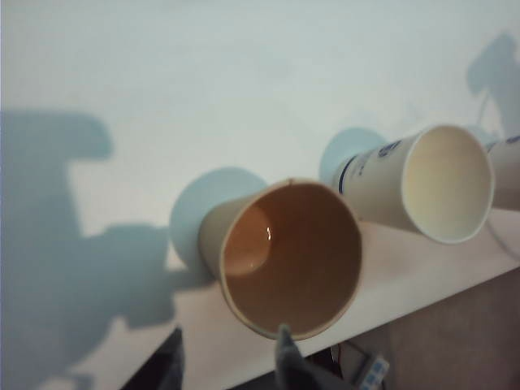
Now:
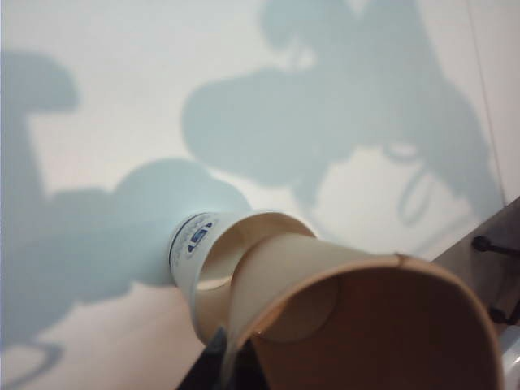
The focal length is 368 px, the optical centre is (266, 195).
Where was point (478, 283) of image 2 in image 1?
out of view
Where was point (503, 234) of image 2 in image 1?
out of view
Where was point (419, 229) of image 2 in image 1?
out of view
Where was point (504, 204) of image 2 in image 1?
out of view
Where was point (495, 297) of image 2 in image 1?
out of view
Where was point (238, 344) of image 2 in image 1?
on the gripper
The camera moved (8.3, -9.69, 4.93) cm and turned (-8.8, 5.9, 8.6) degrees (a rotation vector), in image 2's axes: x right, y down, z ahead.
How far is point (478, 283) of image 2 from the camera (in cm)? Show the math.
In image 1: out of view, so can't triangulate
Depth by eye ≈ 184.1 cm
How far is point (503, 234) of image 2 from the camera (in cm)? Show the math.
In image 1: out of view, so can't triangulate
Depth by eye ≈ 189.7 cm
